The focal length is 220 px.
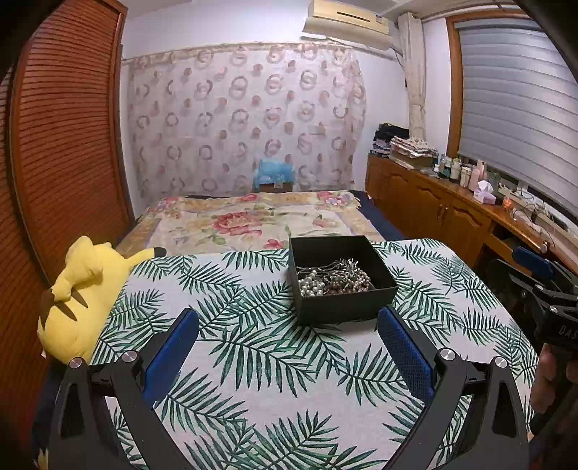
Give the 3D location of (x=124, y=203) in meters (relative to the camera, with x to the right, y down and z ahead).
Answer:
(-0.963, -0.249, 1.031)

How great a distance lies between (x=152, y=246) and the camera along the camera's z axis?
0.855 metres

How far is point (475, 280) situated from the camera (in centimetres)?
33.2

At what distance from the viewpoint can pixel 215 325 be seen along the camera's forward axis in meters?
0.270

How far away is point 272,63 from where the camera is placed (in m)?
1.507

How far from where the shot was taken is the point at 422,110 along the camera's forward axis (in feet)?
5.065

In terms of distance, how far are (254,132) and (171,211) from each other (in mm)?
1128

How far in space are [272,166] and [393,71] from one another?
1.706 meters

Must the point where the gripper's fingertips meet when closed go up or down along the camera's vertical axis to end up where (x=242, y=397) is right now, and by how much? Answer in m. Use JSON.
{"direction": "down", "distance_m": 0.123}

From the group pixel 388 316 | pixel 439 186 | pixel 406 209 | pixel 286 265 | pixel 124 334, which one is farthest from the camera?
pixel 406 209

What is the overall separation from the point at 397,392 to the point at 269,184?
195.4cm

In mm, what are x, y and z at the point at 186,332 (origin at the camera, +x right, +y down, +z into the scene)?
(-50, 42, 95)

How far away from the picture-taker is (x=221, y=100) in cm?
161.7

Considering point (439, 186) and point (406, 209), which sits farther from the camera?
point (406, 209)

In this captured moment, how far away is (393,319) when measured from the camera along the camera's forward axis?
9.4 cm

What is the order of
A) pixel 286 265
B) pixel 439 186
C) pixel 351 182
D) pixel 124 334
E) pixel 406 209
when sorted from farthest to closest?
pixel 351 182 → pixel 406 209 → pixel 439 186 → pixel 286 265 → pixel 124 334

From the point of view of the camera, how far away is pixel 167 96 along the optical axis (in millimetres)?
1467

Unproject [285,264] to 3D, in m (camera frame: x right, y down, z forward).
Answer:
(-0.005, 0.032, 0.383)

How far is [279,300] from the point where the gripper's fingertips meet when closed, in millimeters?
186

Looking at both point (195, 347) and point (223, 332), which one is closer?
point (195, 347)

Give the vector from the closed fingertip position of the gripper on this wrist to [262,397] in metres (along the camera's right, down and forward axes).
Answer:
(-0.027, 0.123, 0.061)

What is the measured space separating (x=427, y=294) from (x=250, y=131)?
198.2cm

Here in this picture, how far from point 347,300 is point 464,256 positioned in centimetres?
131.4

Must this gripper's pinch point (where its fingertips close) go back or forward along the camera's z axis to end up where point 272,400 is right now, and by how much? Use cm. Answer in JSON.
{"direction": "forward", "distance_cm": 5.9}

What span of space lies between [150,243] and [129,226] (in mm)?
401

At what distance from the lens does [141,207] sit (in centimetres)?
195.7
